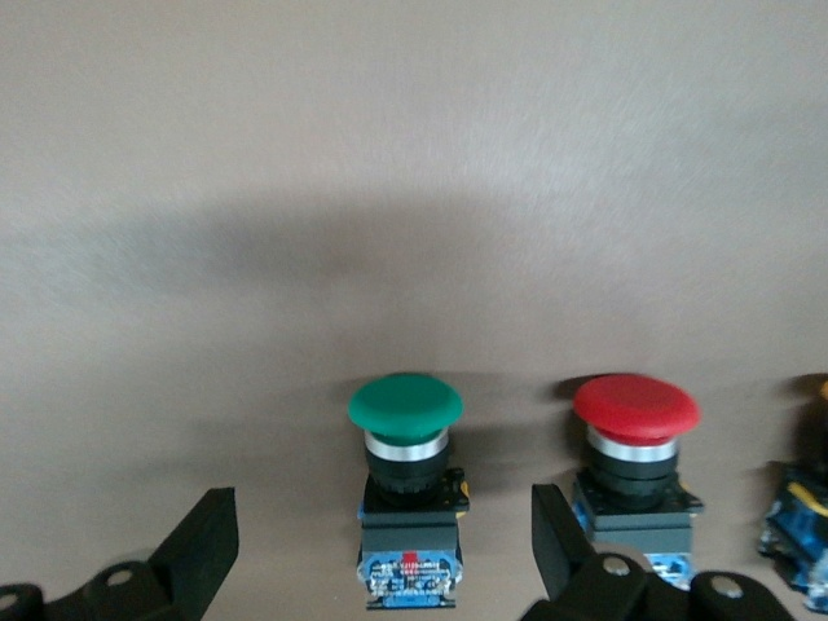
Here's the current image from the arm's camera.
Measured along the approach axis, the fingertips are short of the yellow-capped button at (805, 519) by 8 mm.
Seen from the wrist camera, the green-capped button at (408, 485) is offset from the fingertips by 8 mm to the right.
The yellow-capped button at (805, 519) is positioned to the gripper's right.
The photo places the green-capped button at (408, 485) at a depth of 169 mm.
